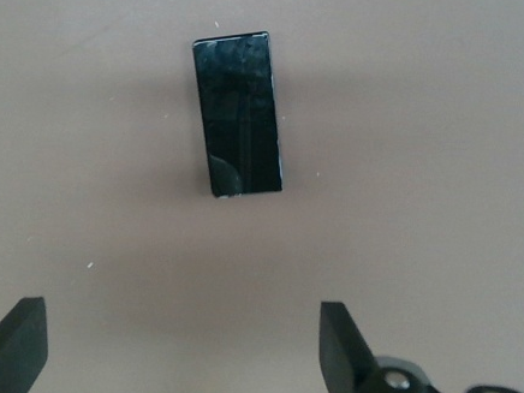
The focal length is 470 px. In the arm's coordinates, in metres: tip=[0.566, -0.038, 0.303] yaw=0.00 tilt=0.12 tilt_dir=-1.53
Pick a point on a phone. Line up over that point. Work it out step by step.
Phone: pixel (236, 113)
Where the gripper would land: (202, 131)
Offset right in the picture ≈ 0.034 m
Offset up in the picture ≈ 0.018 m
Picture right, in the arm's axes = (cos(yaw), sin(yaw)) = (cos(0.00), sin(0.00)) = (1.000, 0.000)
Picture up, in the arm's axes = (-sin(yaw), cos(yaw)) = (0.000, 1.000)
Move = offset right × picture right + offset up × picture up = 0.034 × (1.000, 0.000) + 0.018 × (0.000, 1.000) = (0.034, 0.018) m
New position = tip + move = (0.566, -0.038) + (0.034, 0.018) = (0.600, -0.020) m
Length of the move = √(0.034² + 0.018²) = 0.038 m
Lined up before the move (within 0.02 m)? 0.038 ≥ 0.02, so no
